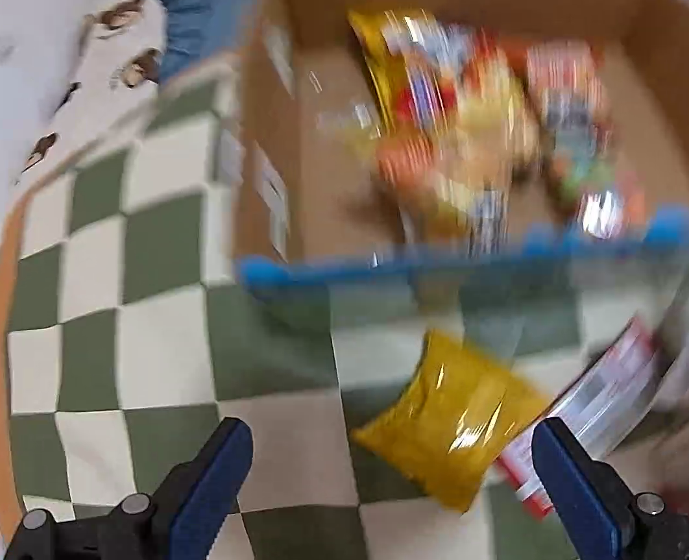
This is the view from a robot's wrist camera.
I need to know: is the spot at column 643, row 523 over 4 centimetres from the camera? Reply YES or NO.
YES
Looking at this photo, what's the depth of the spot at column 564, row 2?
The spot at column 564, row 2 sits 22.4 centimetres from the camera.
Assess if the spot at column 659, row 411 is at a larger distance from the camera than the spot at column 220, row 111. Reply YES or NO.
NO
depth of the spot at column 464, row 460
From the viewpoint of this photo, the spot at column 464, row 460 is 18.6 centimetres away.
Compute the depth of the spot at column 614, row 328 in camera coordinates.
The spot at column 614, row 328 is at a depth of 19.9 centimetres.
